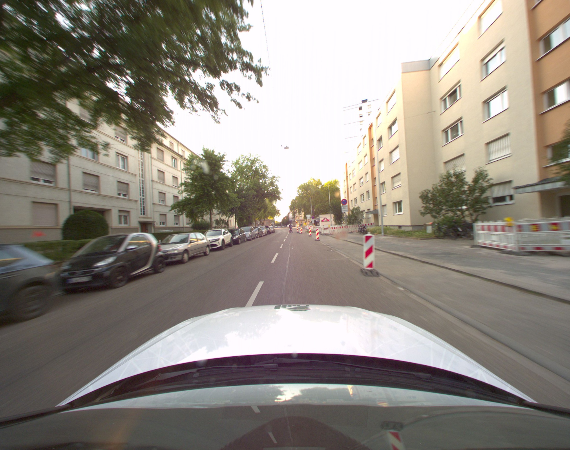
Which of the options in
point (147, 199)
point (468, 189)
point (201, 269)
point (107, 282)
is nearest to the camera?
point (107, 282)

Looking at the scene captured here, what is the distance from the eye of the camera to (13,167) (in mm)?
13849

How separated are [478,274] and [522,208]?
10953mm

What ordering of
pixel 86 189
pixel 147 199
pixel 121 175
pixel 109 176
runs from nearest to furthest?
pixel 86 189 → pixel 109 176 → pixel 121 175 → pixel 147 199

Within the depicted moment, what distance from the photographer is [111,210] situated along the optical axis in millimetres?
21190

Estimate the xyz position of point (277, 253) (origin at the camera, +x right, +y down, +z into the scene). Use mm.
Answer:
(-637, 1590, 11647)

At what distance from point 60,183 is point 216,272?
18.7 metres

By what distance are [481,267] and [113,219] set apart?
2772 cm

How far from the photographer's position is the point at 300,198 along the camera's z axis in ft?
253

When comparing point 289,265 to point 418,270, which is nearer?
point 418,270

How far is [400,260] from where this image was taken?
322 inches

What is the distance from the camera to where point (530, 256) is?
22.3 ft

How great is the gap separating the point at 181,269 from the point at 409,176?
790 inches

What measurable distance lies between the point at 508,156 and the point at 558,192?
303 cm

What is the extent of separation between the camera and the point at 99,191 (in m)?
20.0

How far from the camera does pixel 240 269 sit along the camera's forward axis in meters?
7.44

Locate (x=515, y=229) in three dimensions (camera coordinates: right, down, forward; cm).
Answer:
(780, 20, 734)

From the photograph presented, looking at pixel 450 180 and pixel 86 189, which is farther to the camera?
pixel 86 189

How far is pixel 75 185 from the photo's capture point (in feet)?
58.4

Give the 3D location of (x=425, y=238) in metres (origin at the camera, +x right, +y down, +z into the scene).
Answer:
(8.96, 0.97, 14.04)

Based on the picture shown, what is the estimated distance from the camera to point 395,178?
22.9m

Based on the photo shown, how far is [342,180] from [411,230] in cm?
3722

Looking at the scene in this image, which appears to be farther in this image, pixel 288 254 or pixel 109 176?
pixel 109 176
